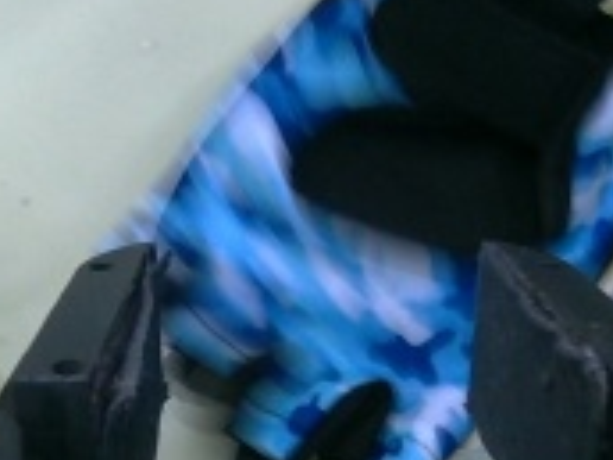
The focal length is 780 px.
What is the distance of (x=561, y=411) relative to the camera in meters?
0.08

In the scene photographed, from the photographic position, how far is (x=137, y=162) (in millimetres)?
222

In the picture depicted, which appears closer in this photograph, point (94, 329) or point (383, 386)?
point (94, 329)

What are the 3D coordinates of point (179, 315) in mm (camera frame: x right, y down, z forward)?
(-29, 19, 171)

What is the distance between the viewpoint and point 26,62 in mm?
235

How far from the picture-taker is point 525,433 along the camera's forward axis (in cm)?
8.6

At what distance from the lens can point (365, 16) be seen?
16.0 cm

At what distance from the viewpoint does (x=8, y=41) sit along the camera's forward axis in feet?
0.78

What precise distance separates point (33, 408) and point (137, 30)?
0.624 ft

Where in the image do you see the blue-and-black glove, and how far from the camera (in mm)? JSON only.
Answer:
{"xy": [397, 247], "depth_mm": 163}

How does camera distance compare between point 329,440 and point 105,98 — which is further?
point 105,98

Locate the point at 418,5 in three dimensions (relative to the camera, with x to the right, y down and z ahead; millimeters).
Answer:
(22, -44, 155)

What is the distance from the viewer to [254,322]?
0.548 feet

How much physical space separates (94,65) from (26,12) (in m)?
0.03

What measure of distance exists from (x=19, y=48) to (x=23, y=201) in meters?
0.05

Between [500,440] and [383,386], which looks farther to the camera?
[383,386]

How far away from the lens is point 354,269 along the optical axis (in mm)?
164
